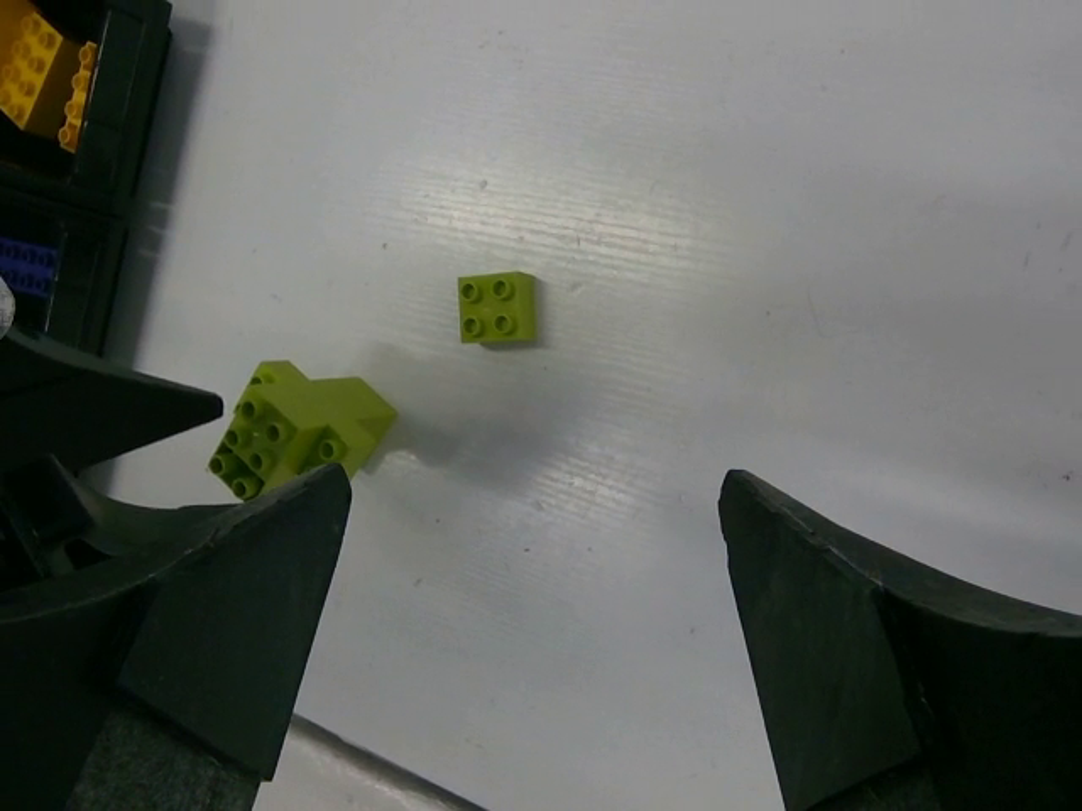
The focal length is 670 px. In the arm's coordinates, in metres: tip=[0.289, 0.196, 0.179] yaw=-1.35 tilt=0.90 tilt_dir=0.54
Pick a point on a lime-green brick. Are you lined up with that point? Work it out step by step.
Lime-green brick: at (497, 313)
Spot straight below the gripper: (678, 430)
Gap right in the image ≈ -0.080 m
Gap up in the image ≈ 0.054 m
Image right, in the arm's axes = (cos(yaw), sin(yaw)) = (cos(-1.35), sin(-1.35)) = (0.219, -0.976)
Image up, in the arm's axes = (-sin(yaw), cos(yaw)) = (0.976, 0.219)
Move = gap right × image right + gap up × image up = -0.080 × (0.219, -0.976) + 0.054 × (0.976, 0.219) = (0.035, 0.090) m
Goal = tip + move = (0.289, 0.196) + (0.035, 0.090) = (0.324, 0.286) m
Distance to move = √(0.035² + 0.090²) = 0.097 m
Lined up (within 0.02 m)? 0.097 ≥ 0.02, so no
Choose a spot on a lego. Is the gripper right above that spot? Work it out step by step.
Lego: at (88, 54)
Spot straight below the gripper: (678, 430)
Gap right in the image ≈ -0.337 m
Gap up in the image ≈ 0.214 m
Image right, in the arm's axes = (cos(yaw), sin(yaw)) = (cos(-1.35), sin(-1.35)) = (0.219, -0.976)
Image up, in the arm's axes = (-sin(yaw), cos(yaw)) = (0.976, 0.219)
Move = gap right × image right + gap up × image up = -0.337 × (0.219, -0.976) + 0.214 × (0.976, 0.219) = (0.135, 0.376) m
Goal = tip + move = (0.289, 0.196) + (0.135, 0.376) = (0.424, 0.572) m
Distance to move = √(0.135² + 0.376²) = 0.400 m
Lined up (within 0.02 m)? 0.400 ≥ 0.02, so no
